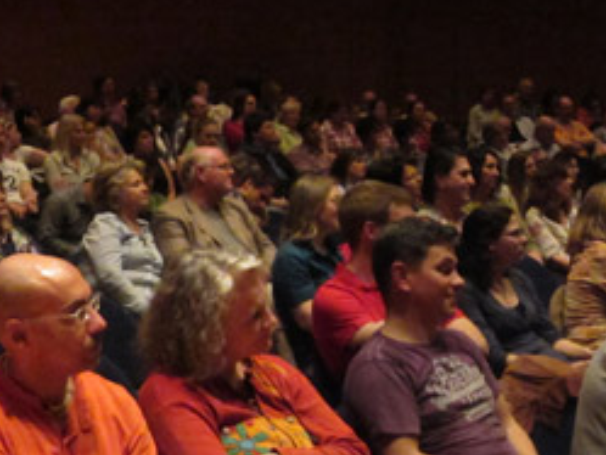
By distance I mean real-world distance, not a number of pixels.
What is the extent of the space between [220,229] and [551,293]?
3.73 ft

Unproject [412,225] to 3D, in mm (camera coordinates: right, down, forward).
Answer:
(213, -5, 3886)

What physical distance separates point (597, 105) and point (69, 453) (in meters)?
13.8

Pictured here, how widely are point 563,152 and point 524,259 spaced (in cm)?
209

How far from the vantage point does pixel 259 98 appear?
16104 millimetres

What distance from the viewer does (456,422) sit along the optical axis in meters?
3.81

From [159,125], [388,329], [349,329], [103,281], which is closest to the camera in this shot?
[388,329]

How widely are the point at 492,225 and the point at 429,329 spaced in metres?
1.56

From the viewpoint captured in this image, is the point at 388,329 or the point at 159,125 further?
the point at 159,125

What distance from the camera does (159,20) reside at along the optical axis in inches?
632

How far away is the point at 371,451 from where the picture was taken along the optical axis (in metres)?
3.77

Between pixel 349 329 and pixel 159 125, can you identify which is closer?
pixel 349 329

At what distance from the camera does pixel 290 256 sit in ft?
18.7

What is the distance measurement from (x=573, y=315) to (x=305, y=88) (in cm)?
1168

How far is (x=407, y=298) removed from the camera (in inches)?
152

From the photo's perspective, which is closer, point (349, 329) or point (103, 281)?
point (349, 329)

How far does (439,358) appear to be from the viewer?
3827 mm

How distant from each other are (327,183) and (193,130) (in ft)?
24.1

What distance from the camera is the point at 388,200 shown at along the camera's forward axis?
493 cm

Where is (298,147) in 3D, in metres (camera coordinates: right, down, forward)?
(-0.02, -0.50, 12.57)

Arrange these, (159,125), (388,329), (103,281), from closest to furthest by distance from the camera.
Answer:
(388,329), (103,281), (159,125)

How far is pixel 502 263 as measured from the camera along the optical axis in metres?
5.52

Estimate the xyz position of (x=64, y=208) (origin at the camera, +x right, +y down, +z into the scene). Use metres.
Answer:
(-0.88, -0.07, 7.65)
